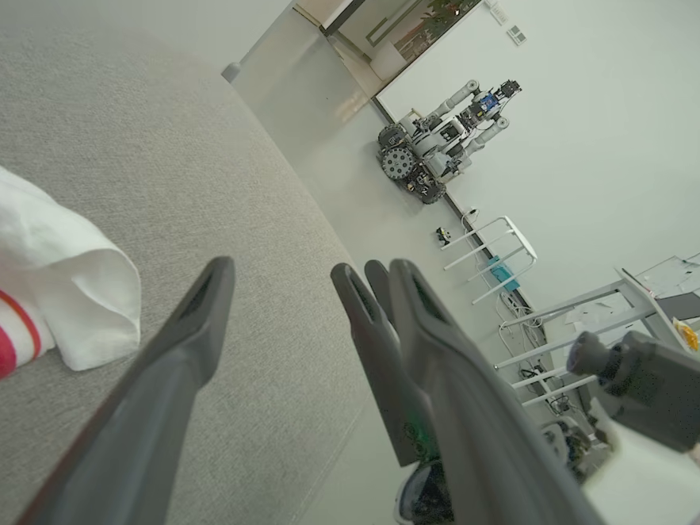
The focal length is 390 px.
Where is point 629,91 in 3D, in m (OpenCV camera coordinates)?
(2.045, -1.257, 2.994)

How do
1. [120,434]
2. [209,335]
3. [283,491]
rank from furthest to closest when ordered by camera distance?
[283,491] > [209,335] > [120,434]

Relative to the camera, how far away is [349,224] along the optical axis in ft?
6.134

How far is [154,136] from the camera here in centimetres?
30.6

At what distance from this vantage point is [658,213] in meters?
3.002

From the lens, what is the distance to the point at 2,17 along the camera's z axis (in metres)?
0.235

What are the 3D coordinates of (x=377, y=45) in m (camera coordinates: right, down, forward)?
(0.274, -2.144, 3.792)

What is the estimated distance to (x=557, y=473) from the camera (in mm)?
59

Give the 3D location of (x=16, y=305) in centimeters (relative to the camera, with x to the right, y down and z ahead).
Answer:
(-15.2, 2.0, 15.7)

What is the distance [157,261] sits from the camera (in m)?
0.244

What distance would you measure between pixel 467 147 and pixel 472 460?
2.915m

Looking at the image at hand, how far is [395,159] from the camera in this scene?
8.749 feet

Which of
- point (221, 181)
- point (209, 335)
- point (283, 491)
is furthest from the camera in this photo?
point (221, 181)

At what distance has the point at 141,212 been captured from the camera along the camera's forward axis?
25.3 cm

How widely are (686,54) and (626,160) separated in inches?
32.17

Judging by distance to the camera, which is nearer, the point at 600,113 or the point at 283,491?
the point at 283,491

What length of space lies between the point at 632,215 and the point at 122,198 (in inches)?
141.42

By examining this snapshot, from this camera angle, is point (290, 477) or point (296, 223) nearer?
point (290, 477)

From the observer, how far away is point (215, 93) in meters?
0.456

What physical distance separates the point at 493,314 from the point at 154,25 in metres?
2.737

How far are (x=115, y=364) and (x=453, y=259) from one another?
287.3 cm

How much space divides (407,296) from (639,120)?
3.721 meters
